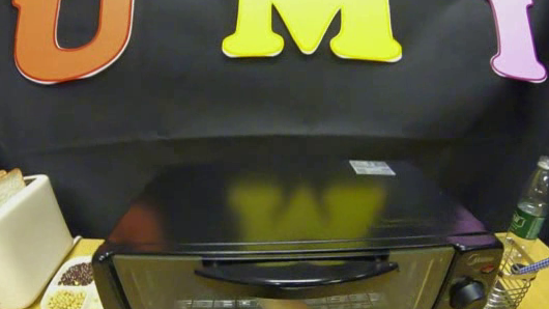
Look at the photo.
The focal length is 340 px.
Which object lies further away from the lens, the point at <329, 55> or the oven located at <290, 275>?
point at <329, 55>

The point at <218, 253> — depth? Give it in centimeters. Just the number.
20.2

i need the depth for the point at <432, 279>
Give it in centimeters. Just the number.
21.2

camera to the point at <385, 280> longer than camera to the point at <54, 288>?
no

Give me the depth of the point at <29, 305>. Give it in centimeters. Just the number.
32.7

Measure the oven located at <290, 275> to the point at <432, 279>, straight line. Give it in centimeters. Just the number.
11.4

